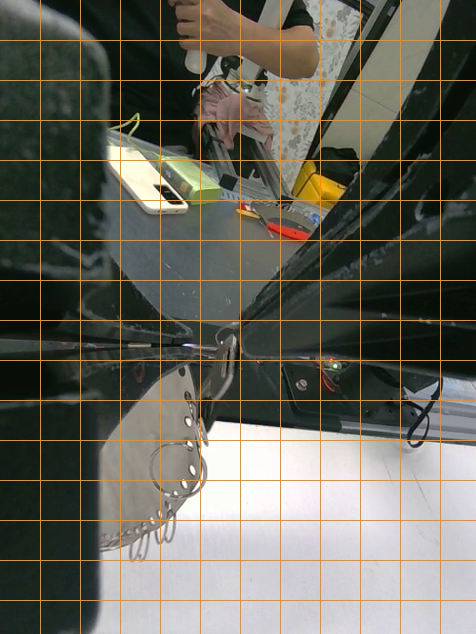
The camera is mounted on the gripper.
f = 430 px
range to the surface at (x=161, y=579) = 29.1 cm
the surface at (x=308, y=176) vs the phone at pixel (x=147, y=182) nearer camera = the phone at pixel (x=147, y=182)
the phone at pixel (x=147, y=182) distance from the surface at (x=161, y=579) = 56.4 cm
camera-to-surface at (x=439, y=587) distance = 39.1 cm
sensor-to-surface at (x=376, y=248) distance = 9.7 cm
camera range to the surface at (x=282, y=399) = 47.7 cm
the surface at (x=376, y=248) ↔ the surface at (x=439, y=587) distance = 43.6 cm
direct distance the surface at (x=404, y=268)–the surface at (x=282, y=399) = 39.6 cm
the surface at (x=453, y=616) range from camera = 37.4 cm
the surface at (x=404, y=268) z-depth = 9.6 cm
